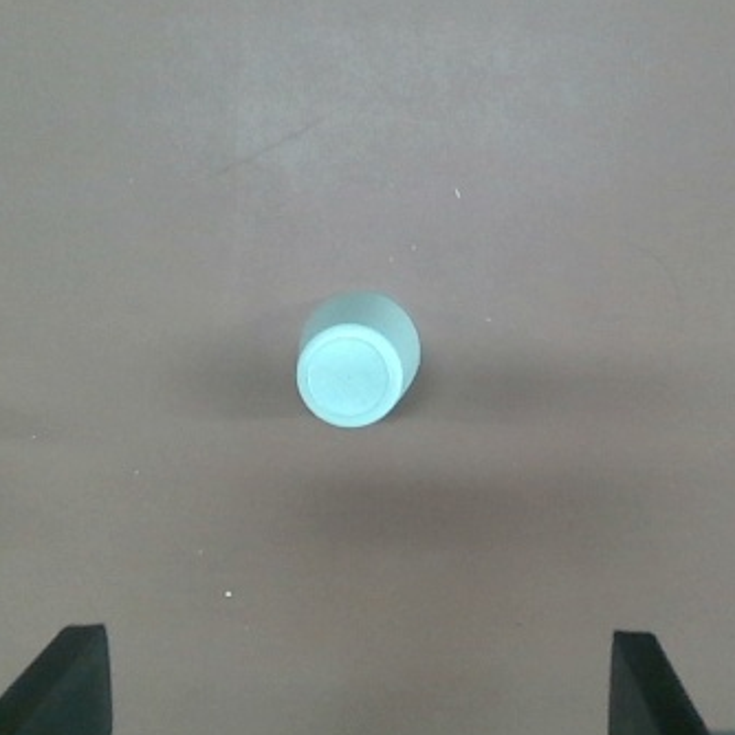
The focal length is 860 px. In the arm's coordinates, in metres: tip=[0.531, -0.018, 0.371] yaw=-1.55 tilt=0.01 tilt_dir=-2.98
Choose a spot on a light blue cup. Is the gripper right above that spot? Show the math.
Light blue cup: at (359, 350)
Spot straight below the gripper: (399, 386)
Error right in the picture: about -0.021 m
Error up in the picture: about 0.019 m
Picture right, in the arm's axes = (cos(yaw), sin(yaw)) = (cos(-1.55), sin(-1.55)) = (0.021, -1.000)
Picture up, in the arm's axes = (-sin(yaw), cos(yaw)) = (1.000, 0.021)
Move = error right * picture right + error up * picture up = -0.021 * (0.021, -1.000) + 0.019 * (1.000, 0.021) = (0.019, 0.021) m
Goal = tip + move = (0.531, -0.018) + (0.019, 0.021) = (0.550, 0.003) m
Length of the move = sqrt(0.019^2 + 0.021^2) = 0.028 m
Lined up (within 0.02 m)? 0.028 >= 0.02, so no
